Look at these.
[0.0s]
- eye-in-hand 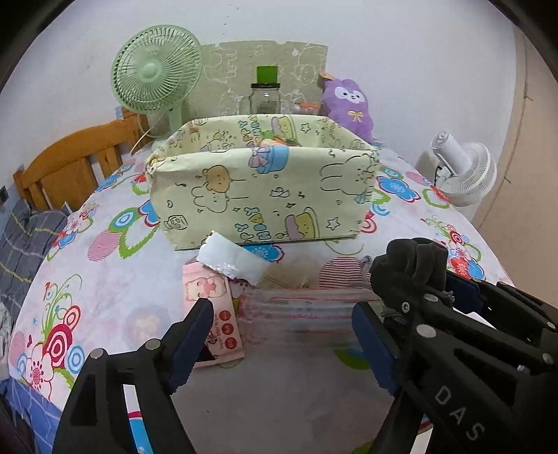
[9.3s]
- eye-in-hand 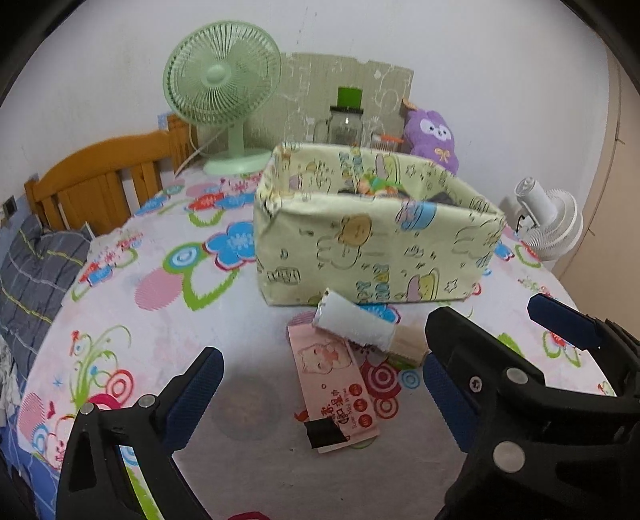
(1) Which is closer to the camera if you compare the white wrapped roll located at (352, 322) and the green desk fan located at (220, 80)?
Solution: white wrapped roll
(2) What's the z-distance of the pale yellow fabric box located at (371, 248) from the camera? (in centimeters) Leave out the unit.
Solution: 16.0
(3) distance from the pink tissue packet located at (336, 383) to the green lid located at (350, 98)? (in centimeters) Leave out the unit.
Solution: 50.2
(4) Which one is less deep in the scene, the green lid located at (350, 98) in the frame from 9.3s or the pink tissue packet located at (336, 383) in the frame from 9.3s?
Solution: pink tissue packet
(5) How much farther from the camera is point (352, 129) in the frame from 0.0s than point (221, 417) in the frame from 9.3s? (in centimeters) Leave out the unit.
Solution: 34.6
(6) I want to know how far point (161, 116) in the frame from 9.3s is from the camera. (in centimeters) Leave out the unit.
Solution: 44.7
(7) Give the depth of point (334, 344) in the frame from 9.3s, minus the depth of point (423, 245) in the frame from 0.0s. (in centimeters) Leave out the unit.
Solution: 7.0
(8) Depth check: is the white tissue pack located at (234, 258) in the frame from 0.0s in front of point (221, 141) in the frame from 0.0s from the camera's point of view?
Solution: yes
